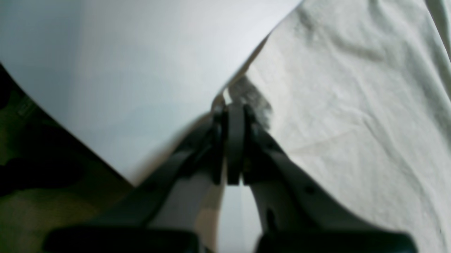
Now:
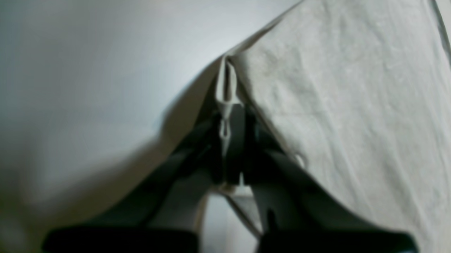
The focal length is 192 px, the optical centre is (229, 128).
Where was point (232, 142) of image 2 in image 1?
moved
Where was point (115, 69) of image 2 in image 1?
out of view
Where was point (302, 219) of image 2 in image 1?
on the gripper
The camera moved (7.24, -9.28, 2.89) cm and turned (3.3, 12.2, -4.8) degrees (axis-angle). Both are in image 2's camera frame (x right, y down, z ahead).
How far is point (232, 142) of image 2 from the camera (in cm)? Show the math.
In image 1: it moved, so can't triangulate
Depth ≈ 9.7 cm
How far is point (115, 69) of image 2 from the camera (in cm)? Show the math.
In image 1: out of view, so can't triangulate
Depth ≈ 11.9 cm
